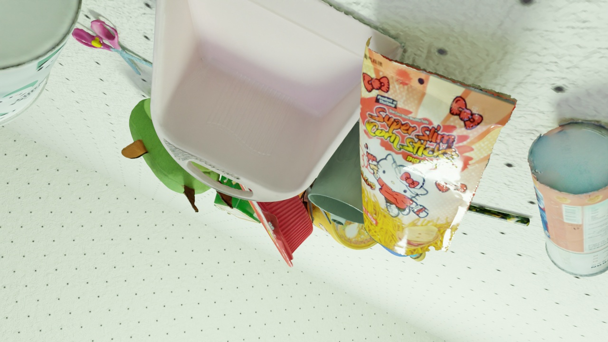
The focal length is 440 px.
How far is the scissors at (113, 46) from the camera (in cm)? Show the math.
Edge pixels: (77, 28), (150, 67)
Actual size across the view ≈ 11.7 cm
Apparent size = √((150 − 77)² + (67 − 28)²) = 83 px
Depth = focal length × actual size / apparent size = 440 × 11.7 / 83 = 62.0 cm
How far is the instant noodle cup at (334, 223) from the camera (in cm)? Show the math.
Edge pixels: (303, 195), (375, 245)
Actual size across the view ≈ 14.0 cm
Apparent size = √((375 − 303)² + (245 − 195)²) = 88 px
Depth = focal length × actual size / apparent size = 440 × 14.0 / 88 = 70.0 cm
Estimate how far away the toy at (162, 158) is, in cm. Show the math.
Edge pixels: (131, 112), (218, 180)
Actual size across the view ≈ 19.0 cm
Apparent size = √((218 − 131)² + (180 − 112)²) = 110 px
Depth = focal length × actual size / apparent size = 440 × 19.0 / 110 = 76.0 cm
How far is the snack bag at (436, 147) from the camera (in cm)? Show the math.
Edge pixels: (444, 77), (377, 242)
Actual size across the view ≈ 16.2 cm
Apparent size = √((444 − 377)² + (242 − 77)²) = 178 px
Depth = focal length × actual size / apparent size = 440 × 16.2 / 178 = 40.0 cm
